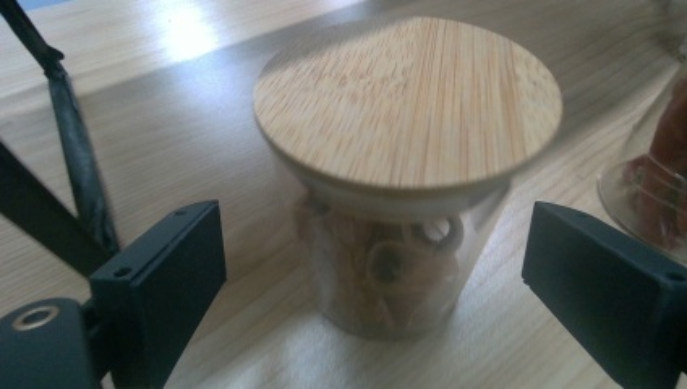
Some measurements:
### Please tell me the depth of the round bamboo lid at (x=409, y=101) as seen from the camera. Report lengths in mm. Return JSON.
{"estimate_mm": 74}

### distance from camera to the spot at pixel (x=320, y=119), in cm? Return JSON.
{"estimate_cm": 7.1}

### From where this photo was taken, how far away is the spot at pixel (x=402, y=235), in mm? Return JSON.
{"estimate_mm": 75}

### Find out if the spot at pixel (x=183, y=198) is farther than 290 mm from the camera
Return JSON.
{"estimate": false}

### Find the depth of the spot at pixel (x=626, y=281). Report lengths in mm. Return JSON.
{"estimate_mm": 65}

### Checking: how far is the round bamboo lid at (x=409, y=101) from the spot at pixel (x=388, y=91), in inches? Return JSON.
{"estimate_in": 0.2}

